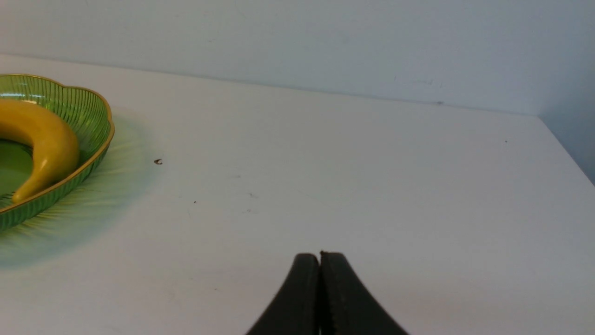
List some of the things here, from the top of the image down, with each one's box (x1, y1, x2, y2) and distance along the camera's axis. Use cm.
- green bowl: [0, 74, 115, 231]; 41.4 cm
- yellow banana: [0, 99, 79, 203]; 35.1 cm

